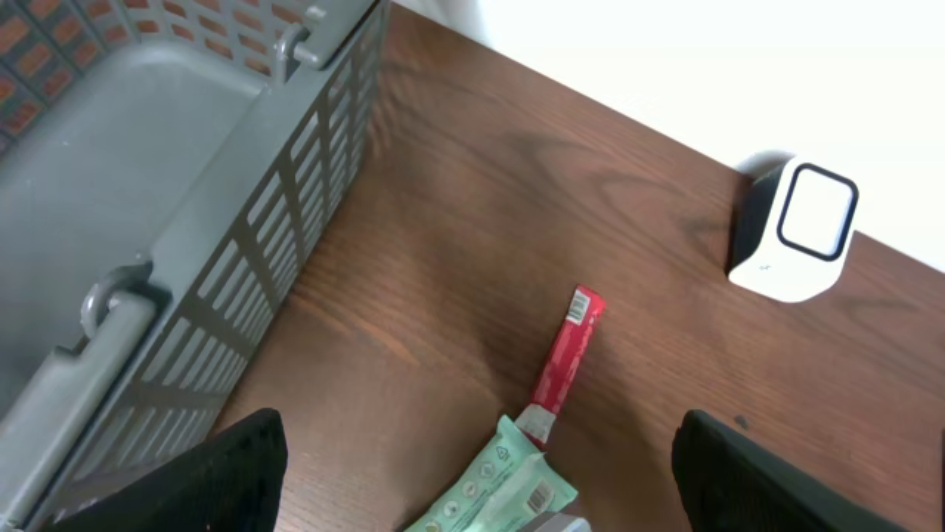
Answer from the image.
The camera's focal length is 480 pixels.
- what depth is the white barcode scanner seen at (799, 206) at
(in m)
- 0.456 m
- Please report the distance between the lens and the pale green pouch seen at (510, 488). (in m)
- 0.370 m
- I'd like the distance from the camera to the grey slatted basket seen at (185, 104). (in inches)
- 16.6 in
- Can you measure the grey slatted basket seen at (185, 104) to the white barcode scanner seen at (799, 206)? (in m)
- 0.576 m
